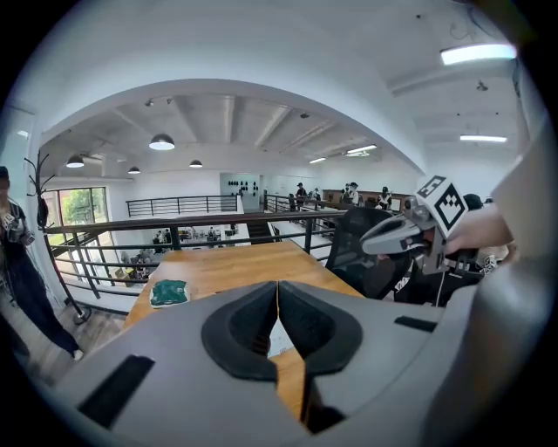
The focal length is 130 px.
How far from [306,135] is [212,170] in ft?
15.709

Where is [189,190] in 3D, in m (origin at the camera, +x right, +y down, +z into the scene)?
(-4.447, -1.455, 5.832)

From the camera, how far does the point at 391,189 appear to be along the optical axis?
4440 millimetres

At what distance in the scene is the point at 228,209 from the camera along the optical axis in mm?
6802

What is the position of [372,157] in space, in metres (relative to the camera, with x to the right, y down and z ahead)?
(4.367, -2.848, 4.920)

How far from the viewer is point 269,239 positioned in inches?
49.34

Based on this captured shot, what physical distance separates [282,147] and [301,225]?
4.461 metres

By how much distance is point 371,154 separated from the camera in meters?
4.584

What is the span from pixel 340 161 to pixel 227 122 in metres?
5.765

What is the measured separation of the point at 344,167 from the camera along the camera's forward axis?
6.182 metres

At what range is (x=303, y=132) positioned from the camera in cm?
479.1

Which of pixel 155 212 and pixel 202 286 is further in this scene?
pixel 155 212

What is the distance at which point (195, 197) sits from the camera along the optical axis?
600.4 cm

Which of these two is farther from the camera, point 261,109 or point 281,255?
point 261,109

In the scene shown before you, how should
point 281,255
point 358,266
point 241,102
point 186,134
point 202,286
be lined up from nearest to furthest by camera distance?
1. point 202,286
2. point 358,266
3. point 281,255
4. point 241,102
5. point 186,134

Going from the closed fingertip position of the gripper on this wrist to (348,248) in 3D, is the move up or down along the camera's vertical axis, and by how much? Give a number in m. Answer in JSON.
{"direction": "down", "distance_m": 0.132}

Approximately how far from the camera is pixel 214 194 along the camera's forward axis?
6.380m

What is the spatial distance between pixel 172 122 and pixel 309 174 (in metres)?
7.229

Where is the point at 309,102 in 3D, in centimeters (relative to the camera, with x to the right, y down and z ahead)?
(34.9, -130.1, 115.0)

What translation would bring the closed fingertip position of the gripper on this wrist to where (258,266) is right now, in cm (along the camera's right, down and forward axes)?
(-12.2, 22.7, 63.8)

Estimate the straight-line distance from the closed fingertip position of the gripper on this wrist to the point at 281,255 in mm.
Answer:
820

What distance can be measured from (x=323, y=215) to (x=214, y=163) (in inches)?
245.87

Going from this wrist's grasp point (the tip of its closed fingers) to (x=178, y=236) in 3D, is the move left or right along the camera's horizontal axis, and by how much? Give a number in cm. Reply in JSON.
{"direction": "left", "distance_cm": 87.0}

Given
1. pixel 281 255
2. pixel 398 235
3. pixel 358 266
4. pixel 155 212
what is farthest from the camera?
pixel 155 212

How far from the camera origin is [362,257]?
2.216 feet

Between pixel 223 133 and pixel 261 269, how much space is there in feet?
19.980

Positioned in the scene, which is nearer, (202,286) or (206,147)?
(202,286)
